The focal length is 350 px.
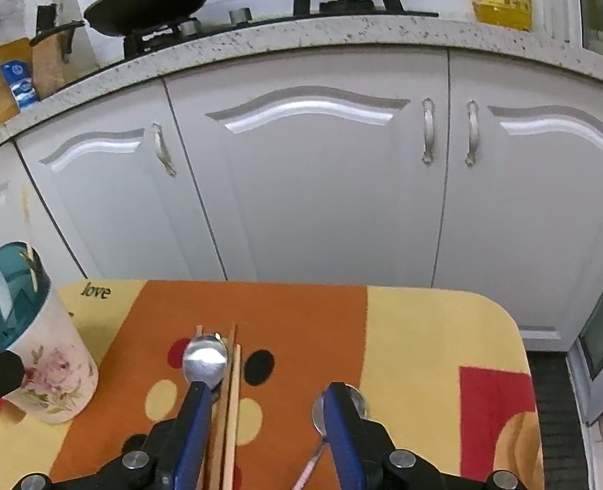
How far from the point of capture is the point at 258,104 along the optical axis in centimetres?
52.8

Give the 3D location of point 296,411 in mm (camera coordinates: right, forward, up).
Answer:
(-2, 250, -128)

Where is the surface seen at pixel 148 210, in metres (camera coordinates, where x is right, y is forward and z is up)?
(-0.319, 0.691, 0.082)

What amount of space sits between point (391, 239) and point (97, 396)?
0.535 meters

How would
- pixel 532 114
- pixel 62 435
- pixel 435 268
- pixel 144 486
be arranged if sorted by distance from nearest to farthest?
pixel 144 486, pixel 62 435, pixel 532 114, pixel 435 268

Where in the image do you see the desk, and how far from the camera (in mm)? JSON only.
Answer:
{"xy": [430, 332], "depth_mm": 298}

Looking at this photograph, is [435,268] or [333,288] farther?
[435,268]

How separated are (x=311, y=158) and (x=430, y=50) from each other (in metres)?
0.265

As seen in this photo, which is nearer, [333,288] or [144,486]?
[144,486]

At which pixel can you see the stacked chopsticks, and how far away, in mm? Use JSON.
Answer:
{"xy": [227, 446], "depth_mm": 226}

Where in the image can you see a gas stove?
[259, 21]

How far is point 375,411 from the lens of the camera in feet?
0.796

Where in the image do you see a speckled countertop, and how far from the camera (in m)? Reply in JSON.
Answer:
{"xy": [316, 41], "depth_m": 0.432}

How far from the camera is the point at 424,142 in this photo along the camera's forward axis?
51.7 cm

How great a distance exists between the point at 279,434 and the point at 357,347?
10.3 centimetres

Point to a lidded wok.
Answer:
[150,1]

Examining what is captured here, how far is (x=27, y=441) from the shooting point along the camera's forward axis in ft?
0.741

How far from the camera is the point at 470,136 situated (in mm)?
489

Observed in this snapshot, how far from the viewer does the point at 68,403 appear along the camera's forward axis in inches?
9.53

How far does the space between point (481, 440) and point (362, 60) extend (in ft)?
1.573

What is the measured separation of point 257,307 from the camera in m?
0.348

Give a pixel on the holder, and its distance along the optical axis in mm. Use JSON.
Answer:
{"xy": [31, 355], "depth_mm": 202}

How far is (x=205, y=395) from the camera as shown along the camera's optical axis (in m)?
0.104
